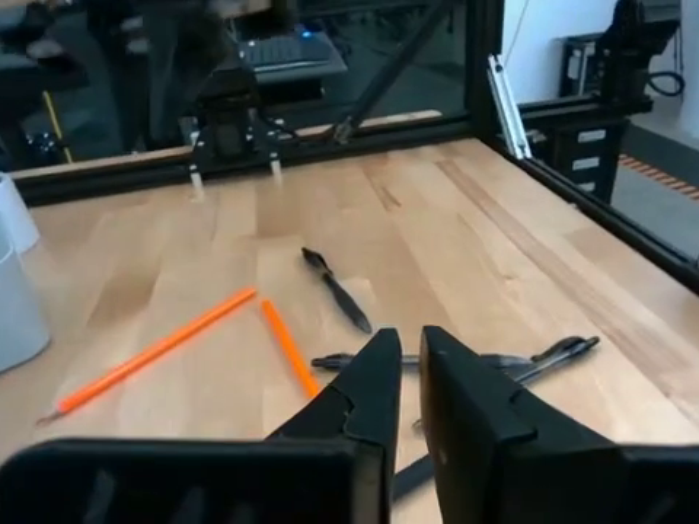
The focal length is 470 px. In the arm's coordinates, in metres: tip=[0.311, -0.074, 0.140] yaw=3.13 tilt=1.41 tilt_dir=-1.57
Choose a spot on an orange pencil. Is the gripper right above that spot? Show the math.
Orange pencil: pixel (117, 376)
Where the gripper would land: below the image
Error right in the image ≈ -0.197 m
Error up in the image ≈ 0.159 m
Image right, in the arm's axes = (cos(yaw), sin(yaw)) = (cos(3.13), sin(3.13)) = (-1.000, 0.012)
Image up, in the arm's axes = (-sin(yaw), cos(yaw)) = (-0.012, -1.000)
Move = error right × image right + error up × image up = -0.197 × (-1.000, 0.012) + 0.159 × (-0.012, -1.000) = (0.195, -0.161) m
New position = tip + move = (0.311, -0.074) + (0.195, -0.161) = (0.506, -0.235) m
Distance to move = √(0.195² + (-0.161)²) = 0.253 m
Lined up (within 0.02 m)? 0.253 ≥ 0.02, so no
